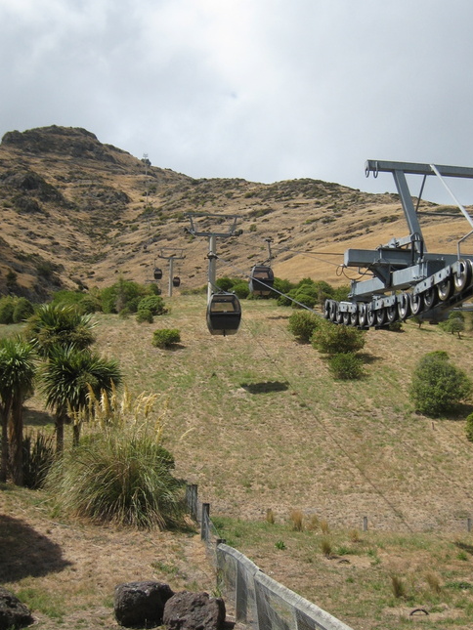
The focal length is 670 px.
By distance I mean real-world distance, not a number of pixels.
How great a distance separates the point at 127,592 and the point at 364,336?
31001 millimetres

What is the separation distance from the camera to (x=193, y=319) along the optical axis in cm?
4298

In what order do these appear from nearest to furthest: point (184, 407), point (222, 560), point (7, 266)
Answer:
point (222, 560) < point (184, 407) < point (7, 266)

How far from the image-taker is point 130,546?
1392 cm

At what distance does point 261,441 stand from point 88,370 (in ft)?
36.9

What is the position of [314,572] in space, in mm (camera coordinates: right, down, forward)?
(1592, 5278, 13798)

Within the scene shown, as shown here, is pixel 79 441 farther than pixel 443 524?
No

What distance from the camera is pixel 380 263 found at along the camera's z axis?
15301 millimetres

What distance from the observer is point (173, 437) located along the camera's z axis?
2821cm

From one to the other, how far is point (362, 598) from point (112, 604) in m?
4.47

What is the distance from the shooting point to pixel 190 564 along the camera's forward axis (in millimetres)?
13246

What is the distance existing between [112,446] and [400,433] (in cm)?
1715

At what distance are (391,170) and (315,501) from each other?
43.9ft

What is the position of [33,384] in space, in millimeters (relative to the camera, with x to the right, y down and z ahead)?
(-5826, 1992, 19352)

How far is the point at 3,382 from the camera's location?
17709 mm

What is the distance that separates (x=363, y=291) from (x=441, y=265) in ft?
9.04

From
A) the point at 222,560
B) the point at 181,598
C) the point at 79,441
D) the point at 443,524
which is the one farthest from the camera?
the point at 443,524

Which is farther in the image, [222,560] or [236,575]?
[222,560]

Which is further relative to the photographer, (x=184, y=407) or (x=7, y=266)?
(x=7, y=266)

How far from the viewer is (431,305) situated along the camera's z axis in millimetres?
12937

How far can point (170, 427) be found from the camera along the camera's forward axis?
2895cm

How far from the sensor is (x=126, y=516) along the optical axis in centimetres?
1534

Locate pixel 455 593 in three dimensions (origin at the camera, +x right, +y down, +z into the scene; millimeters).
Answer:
(4169, 5288, 12775)
